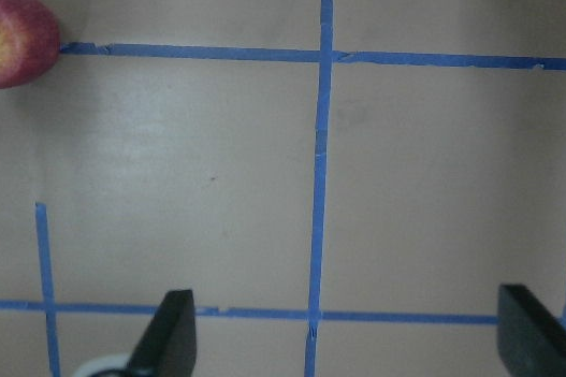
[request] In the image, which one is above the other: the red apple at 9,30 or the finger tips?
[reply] the red apple at 9,30
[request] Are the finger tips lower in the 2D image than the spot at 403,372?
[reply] no
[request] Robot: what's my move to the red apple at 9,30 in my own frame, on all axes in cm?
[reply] left: 22.2; up: 9.8; forward: 20.3
